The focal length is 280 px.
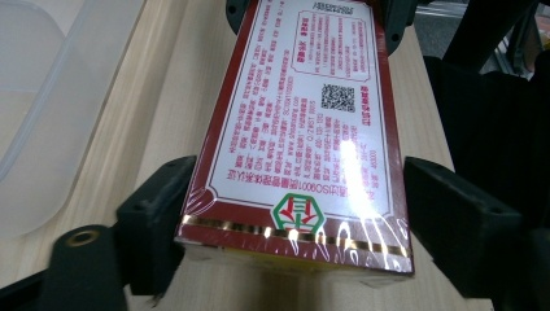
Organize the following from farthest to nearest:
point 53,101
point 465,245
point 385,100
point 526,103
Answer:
1. point 526,103
2. point 53,101
3. point 385,100
4. point 465,245

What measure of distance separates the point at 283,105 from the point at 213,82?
11.8 centimetres

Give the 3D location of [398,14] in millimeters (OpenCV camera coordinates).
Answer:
(52, -60, 118)

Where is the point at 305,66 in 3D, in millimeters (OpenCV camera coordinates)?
(11, -32, 101)

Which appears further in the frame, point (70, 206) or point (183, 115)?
point (183, 115)

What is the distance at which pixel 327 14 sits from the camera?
4.83 inches

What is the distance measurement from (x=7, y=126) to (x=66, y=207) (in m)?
0.066

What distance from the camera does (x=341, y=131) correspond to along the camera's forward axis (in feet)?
0.262

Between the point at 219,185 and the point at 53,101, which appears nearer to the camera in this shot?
the point at 219,185

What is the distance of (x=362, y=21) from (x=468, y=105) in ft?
0.796

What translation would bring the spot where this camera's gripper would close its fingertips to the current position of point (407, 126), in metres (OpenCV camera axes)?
(0.077, -0.027, 0.069)

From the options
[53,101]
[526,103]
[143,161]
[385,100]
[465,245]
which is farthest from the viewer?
[526,103]

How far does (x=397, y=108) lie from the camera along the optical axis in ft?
0.621

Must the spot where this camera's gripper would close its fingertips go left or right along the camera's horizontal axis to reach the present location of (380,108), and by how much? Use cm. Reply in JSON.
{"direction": "right", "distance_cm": 2.5}

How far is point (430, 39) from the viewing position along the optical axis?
4.065 ft

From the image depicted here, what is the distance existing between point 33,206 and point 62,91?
0.054 m

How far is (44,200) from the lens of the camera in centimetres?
12.9

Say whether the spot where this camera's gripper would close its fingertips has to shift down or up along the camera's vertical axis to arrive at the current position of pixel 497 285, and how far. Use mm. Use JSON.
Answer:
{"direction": "down", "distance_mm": 24}

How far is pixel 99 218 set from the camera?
142mm

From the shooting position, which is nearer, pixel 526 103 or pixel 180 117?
pixel 180 117

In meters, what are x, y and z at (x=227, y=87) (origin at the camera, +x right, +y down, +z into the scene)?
(-0.014, -0.021, 0.085)

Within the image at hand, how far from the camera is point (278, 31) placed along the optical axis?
11.5cm

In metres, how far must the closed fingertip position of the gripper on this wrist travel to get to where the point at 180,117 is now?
0.095

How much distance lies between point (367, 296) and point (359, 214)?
0.293 feet

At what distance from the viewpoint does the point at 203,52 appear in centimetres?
19.8

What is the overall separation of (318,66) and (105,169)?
12.6 centimetres

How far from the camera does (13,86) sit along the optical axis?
0.172 m
